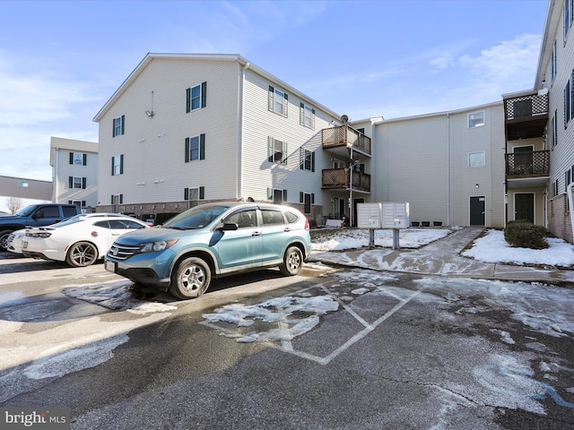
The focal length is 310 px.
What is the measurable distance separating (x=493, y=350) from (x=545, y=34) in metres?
17.6

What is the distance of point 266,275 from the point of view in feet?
24.3

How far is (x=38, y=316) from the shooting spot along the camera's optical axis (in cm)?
443

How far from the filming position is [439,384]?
273 centimetres

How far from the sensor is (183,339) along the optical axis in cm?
369

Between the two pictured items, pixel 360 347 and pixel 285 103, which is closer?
pixel 360 347

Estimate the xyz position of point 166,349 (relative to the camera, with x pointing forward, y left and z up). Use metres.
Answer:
(3.39, 1.32, -1.47)

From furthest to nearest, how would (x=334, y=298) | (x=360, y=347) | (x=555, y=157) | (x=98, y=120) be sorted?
(x=98, y=120)
(x=555, y=157)
(x=334, y=298)
(x=360, y=347)

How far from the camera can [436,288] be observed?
6238mm

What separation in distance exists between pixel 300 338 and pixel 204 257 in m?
2.65

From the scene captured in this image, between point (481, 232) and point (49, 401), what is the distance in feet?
62.6

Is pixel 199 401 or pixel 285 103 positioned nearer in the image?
pixel 199 401

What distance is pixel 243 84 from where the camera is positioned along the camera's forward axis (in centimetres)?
1653

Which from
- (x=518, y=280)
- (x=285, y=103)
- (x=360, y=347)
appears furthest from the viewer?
(x=285, y=103)

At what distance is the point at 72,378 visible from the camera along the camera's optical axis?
2.79 m

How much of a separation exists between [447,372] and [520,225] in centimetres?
981

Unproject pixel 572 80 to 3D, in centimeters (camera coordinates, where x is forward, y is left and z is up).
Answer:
(1030, -946, 447)

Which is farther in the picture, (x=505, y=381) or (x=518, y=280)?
(x=518, y=280)

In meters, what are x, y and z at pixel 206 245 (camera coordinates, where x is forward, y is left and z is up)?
(5.59, 1.44, -0.56)

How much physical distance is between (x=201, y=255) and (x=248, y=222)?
1.29 m

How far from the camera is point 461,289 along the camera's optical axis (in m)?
6.16

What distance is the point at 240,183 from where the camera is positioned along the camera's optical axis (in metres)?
16.2

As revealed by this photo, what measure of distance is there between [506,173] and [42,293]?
19849mm
